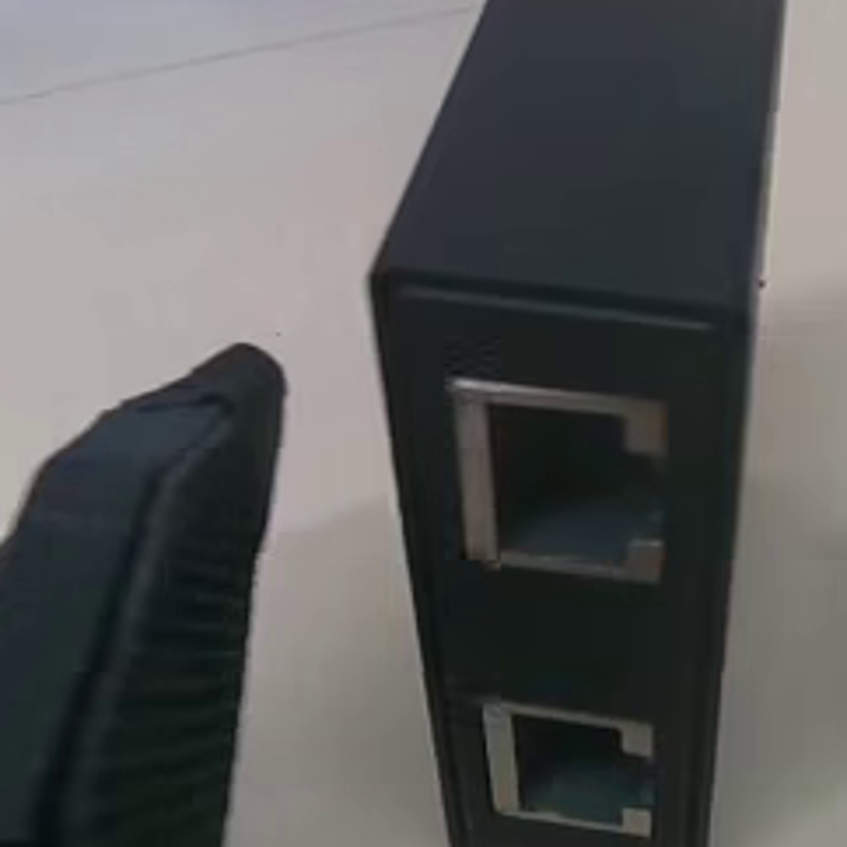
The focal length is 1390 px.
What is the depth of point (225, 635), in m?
0.086
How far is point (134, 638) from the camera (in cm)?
6.7
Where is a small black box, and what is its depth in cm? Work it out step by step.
Location: (586, 351)
Edges: (380, 366), (746, 401)
Apparent size = √((746 - 380)² + (401 - 366)²) = 368 px
Actual size ≈ 2.1 cm
Distance = focal length × actual size / apparent size = 1390 × 2.1 / 368 = 7.9 cm
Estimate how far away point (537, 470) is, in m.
0.088
